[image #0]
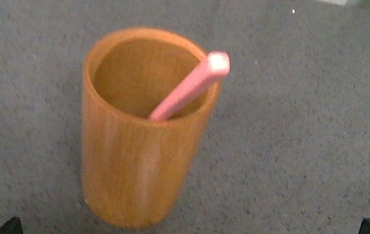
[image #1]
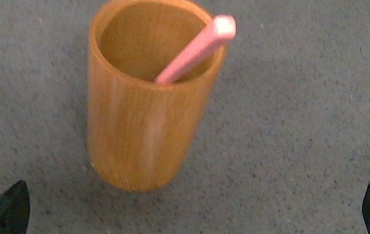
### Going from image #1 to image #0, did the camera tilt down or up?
up

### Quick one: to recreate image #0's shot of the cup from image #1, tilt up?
yes

